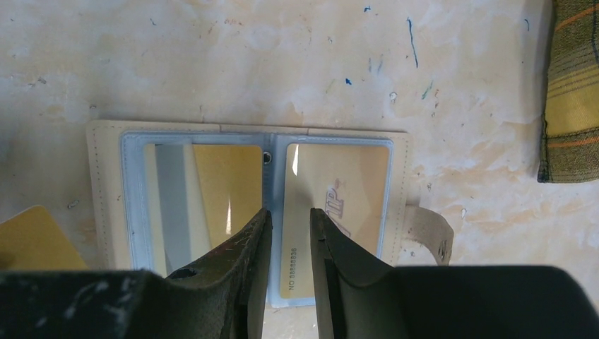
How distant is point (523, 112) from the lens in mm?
175

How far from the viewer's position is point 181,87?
0.14m

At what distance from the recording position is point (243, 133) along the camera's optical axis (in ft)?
0.50

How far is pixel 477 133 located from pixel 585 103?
0.154 ft

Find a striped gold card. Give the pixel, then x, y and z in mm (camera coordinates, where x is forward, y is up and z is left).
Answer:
(227, 183), at (152, -6, 36)

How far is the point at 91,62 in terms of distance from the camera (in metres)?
0.14

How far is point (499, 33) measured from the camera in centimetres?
16.2

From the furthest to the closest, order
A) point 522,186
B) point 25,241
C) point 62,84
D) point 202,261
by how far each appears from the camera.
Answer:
1. point 522,186
2. point 62,84
3. point 25,241
4. point 202,261

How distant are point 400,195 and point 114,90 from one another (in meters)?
0.16

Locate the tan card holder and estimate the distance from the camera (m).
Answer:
(105, 205), 0.151 m

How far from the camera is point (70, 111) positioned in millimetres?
139

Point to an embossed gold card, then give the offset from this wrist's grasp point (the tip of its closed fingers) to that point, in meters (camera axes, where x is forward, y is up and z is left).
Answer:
[354,177], offset (0.018, 0.017, -0.034)

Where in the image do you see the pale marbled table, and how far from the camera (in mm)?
(282, 57), 148 mm

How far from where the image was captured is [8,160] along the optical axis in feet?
0.46

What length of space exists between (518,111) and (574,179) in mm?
45

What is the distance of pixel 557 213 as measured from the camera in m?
0.20

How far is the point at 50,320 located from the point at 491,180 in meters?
0.21

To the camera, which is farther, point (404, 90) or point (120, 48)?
point (404, 90)

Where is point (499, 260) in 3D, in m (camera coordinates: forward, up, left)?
(0.197, -0.058, -0.130)

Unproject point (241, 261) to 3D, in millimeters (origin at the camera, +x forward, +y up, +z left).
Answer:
(83, -24, 16)

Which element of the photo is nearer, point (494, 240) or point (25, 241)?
point (25, 241)
